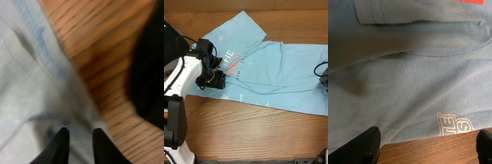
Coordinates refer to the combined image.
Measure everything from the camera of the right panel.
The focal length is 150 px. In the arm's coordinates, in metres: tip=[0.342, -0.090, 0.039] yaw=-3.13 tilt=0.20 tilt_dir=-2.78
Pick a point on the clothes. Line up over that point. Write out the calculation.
Clothes: at (419, 82)
Spot straight below the gripper: (419, 99)
Gap right in the image ≈ 0.001 m
Gap up in the image ≈ 0.018 m
Image right, in the arm's axes = (cos(yaw), sin(yaw)) = (cos(-3.13), sin(-3.13)) = (-1.000, -0.012)
Image up, in the arm's axes = (-sin(yaw), cos(yaw)) = (0.012, -1.000)
Move = gap right * image right + gap up * image up = 0.001 * (-1.000, -0.012) + 0.018 * (0.012, -1.000) = (-0.001, -0.018) m
Target = tip + move = (0.342, -0.090) + (-0.001, -0.018) = (0.341, -0.108) m
Length of the move = sqrt((-0.001)^2 + (-0.018)^2) = 0.018 m
Already lined up (within 0.02 m)? 0.018 < 0.02, so yes
